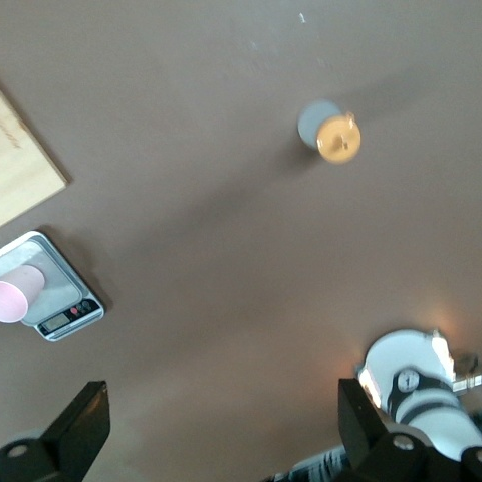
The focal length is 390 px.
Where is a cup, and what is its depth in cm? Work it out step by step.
Position in the image: (5, 298)
Endpoints: (4, 275), (24, 315)
Span in pixels = √((24 - 4)² + (315 - 275)²) = 45 px
Physical span ≈ 7.2 cm
Distance = focal length × physical span / span in pixels = 390 × 7.2 / 45 = 62.4 cm
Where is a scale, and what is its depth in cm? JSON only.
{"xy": [65, 306], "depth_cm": 72.4}
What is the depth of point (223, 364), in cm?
81.4
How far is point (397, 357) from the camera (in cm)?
72.8
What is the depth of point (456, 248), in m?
0.700
